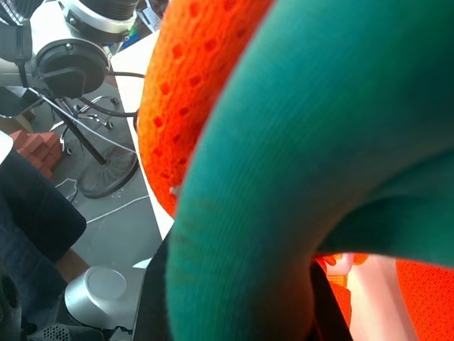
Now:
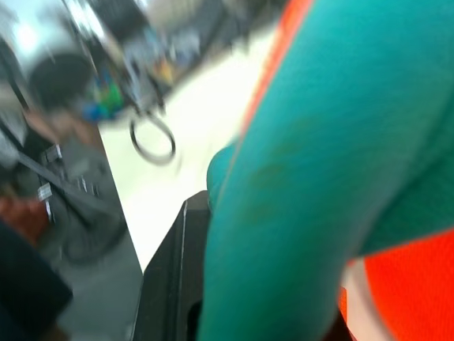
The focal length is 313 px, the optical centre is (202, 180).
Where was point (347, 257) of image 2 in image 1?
on the gripper
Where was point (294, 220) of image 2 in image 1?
moved
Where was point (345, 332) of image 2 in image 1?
on the gripper
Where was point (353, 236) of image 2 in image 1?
on the gripper
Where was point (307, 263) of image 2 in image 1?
on the gripper
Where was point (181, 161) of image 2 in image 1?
hidden
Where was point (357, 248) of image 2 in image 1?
on the gripper
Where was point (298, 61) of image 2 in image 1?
moved
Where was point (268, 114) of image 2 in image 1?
moved
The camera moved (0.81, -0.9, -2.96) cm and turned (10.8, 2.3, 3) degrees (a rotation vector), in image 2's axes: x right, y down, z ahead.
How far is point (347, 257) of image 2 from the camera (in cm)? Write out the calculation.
Same point in image 1: it moves with the camera, so can't triangulate
Depth by eye ≈ 6.2 cm
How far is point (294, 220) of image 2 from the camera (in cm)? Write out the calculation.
Same point in image 1: it moved, so can't triangulate
Depth by eye ≈ 5.7 cm
